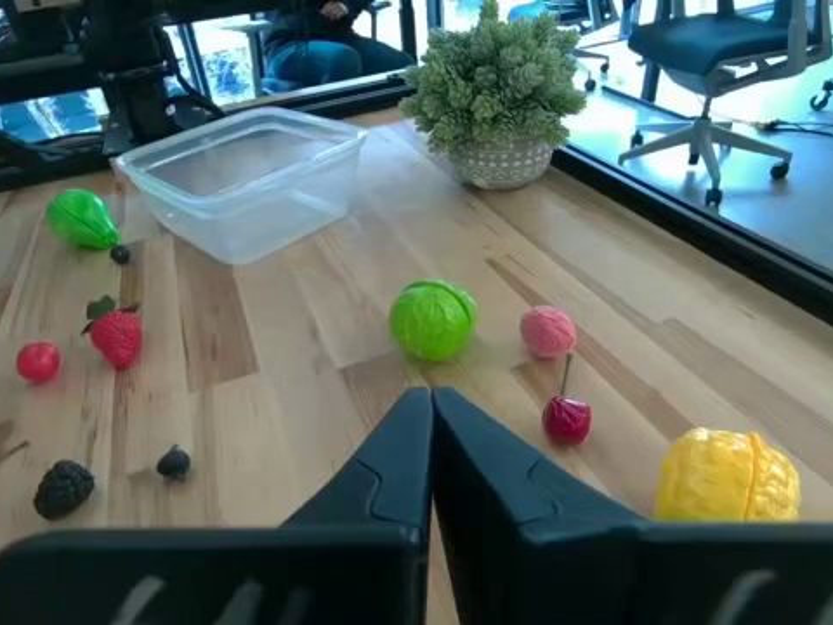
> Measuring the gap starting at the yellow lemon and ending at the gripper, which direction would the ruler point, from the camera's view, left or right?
Left.
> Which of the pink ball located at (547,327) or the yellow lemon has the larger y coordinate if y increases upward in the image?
The pink ball.
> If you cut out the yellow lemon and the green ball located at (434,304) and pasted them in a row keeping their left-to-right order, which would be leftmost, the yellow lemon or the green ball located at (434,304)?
The green ball.
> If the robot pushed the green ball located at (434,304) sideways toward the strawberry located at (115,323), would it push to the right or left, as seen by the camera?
Left.
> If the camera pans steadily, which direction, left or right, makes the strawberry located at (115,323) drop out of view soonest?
Right.
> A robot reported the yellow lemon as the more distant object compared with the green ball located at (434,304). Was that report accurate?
No.
